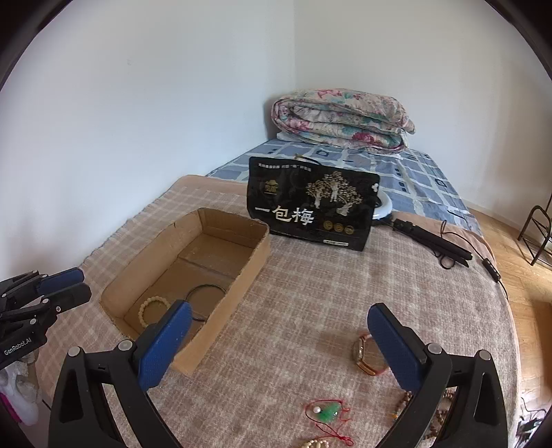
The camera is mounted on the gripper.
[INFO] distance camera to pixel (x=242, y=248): 391 mm
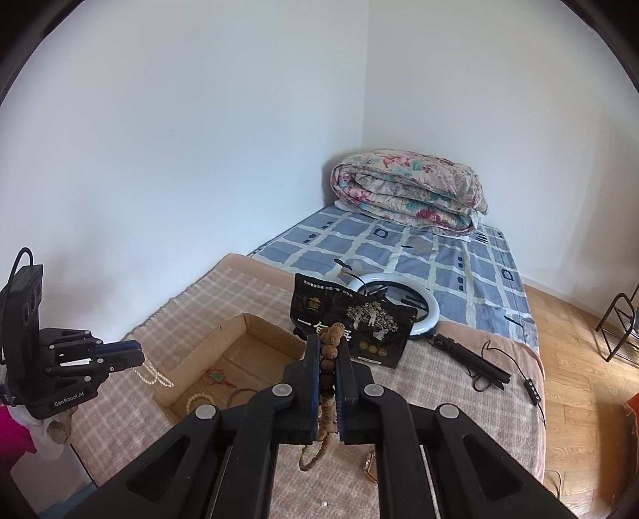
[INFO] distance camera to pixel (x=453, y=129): 1114 mm
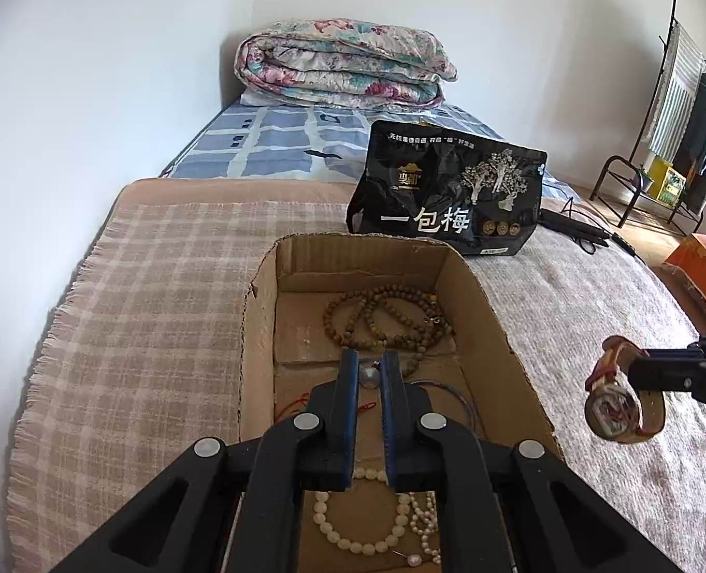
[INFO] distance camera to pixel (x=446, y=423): 79 mm
